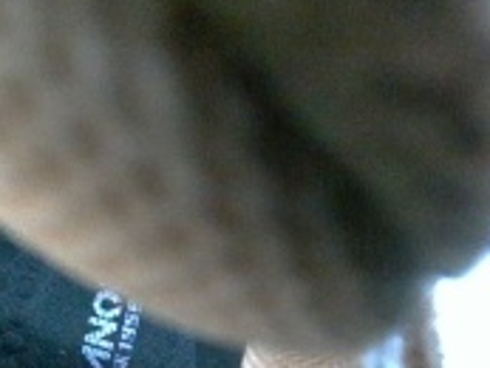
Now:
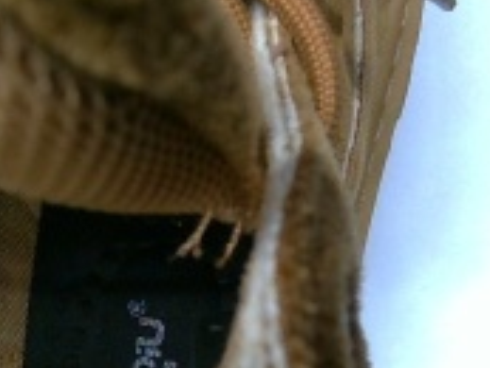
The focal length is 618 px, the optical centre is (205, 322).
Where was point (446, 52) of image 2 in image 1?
out of view
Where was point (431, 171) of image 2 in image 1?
out of view
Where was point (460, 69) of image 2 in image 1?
out of view
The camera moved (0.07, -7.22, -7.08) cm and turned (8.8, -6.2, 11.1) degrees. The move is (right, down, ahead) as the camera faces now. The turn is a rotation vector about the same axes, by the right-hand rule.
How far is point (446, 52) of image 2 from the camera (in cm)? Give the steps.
In image 1: out of view, so can't triangulate
Depth by eye ≈ 21.9 cm
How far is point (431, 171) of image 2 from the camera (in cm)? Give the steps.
In image 1: out of view, so can't triangulate
Depth by eye ≈ 22.5 cm
